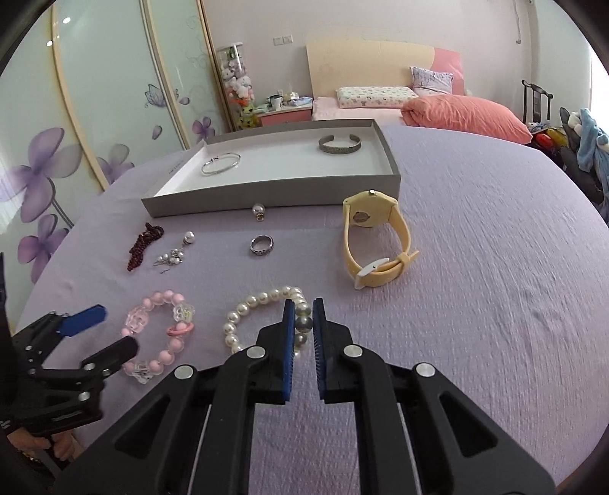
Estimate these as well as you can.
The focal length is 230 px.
* **camera depth of pixel (451, 165) (inches):** 10.8
* **pixel (451, 199) camera depth (inches):** 8.8
* **pixel (271, 251) distance from pixel (421, 263) (inches):** 5.1
